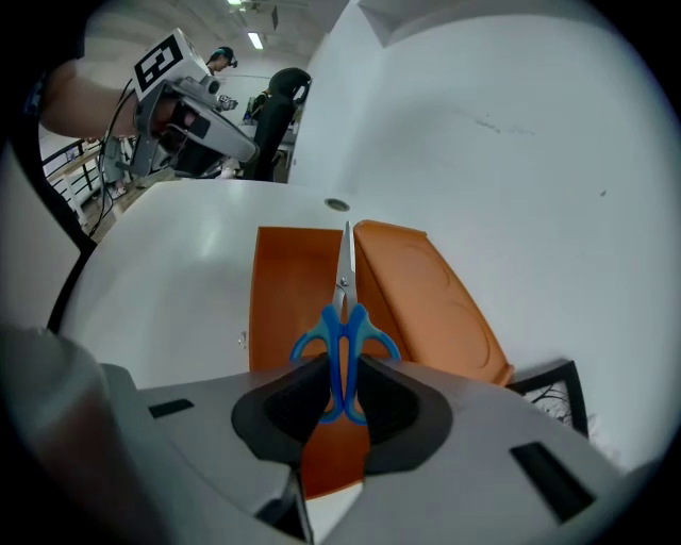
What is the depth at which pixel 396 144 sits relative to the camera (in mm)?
325

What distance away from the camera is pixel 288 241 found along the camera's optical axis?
206 millimetres

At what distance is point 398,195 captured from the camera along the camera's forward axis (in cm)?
33.3

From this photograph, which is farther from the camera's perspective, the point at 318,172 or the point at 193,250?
the point at 318,172

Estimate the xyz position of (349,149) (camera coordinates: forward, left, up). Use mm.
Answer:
(576, -34, 517)

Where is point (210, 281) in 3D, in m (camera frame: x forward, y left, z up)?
(0.178, 0.173, -0.011)

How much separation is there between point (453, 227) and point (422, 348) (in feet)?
0.643

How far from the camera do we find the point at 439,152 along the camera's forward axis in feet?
0.734

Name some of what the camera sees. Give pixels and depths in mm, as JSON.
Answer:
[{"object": "open orange container", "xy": [282, 292], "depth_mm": 196}]

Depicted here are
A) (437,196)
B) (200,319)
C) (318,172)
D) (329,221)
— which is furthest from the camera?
(318,172)

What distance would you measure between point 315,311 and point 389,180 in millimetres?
355

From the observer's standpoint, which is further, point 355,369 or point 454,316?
point 454,316

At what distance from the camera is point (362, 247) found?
0.673ft

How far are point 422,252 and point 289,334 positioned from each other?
219mm

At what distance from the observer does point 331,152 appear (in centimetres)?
62.6

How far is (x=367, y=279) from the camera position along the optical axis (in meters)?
0.203

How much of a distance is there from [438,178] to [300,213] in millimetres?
285

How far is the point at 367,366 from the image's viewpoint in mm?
93
